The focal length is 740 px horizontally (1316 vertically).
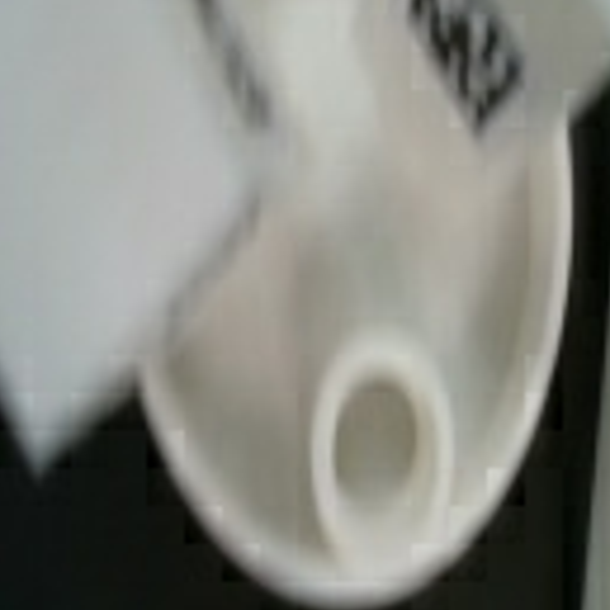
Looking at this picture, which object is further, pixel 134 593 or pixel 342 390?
pixel 134 593

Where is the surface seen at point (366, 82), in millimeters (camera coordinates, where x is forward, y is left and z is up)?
(190, -16, 31)

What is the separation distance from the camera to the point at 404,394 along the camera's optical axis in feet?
0.619

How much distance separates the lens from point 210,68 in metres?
0.115

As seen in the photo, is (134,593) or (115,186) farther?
(134,593)

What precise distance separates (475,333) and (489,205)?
0.019 m

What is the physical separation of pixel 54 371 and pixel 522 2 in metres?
0.077

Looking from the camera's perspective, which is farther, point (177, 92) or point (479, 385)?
point (479, 385)

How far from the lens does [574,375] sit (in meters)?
0.197

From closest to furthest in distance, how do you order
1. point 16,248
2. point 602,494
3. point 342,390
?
1. point 16,248
2. point 342,390
3. point 602,494

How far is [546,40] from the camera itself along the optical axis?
11.8 centimetres

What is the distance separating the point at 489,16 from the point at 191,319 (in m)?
0.087

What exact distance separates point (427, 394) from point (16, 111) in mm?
95

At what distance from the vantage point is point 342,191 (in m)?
0.189

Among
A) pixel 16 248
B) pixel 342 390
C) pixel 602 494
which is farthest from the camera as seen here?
pixel 602 494

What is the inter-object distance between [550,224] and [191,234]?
99mm

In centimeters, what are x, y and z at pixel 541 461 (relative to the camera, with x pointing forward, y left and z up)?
(19.7, -6.4, -2.4)

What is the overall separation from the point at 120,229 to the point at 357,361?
0.076 metres

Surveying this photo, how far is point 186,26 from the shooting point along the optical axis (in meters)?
0.113

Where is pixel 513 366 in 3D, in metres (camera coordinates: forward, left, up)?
(0.179, -0.051, -0.008)

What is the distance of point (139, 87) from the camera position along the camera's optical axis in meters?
0.103

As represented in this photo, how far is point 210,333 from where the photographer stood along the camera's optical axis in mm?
186

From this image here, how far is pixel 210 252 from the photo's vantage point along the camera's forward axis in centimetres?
10.5
